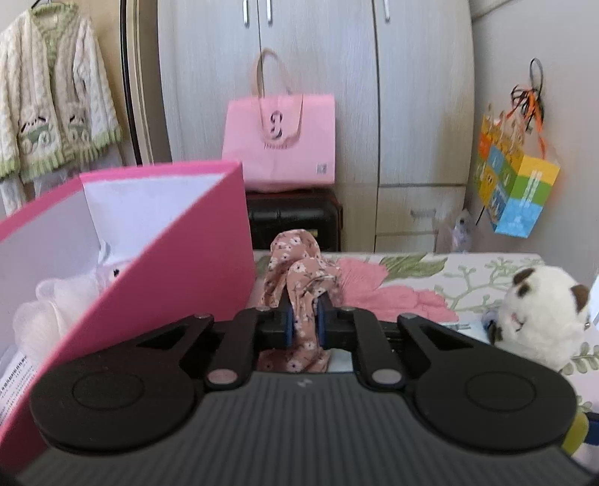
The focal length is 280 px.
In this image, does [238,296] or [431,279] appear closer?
[238,296]

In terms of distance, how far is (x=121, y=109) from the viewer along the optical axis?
2.800ft

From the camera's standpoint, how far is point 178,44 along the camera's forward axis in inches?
26.29

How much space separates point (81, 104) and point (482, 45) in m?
1.415

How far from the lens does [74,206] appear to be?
227 mm

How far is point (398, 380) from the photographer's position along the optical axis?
0.057 m

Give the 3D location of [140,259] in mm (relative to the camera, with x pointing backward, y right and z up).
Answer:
(-93, -60, -7)

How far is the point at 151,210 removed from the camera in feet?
0.769

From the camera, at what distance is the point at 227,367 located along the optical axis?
0.064 m

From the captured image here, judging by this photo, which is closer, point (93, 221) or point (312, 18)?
point (93, 221)

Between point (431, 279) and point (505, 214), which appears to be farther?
point (505, 214)

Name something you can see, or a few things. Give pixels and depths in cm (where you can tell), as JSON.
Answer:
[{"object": "cream cardigan", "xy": [52, 97]}, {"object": "pale fluffy puff", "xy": [56, 303]}, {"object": "pink floral scrunchie", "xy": [303, 277], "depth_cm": 14.1}, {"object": "open pink box", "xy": [179, 262], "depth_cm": 12.3}]

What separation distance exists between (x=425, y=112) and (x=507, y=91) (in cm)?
28.8

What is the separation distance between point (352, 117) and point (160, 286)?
32.06 inches

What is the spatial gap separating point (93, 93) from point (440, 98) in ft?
3.950

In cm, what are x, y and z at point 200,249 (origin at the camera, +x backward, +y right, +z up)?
(-14.3, -5.3, -0.4)

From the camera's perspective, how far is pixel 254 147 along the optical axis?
72.5 cm

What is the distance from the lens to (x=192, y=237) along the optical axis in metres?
0.135
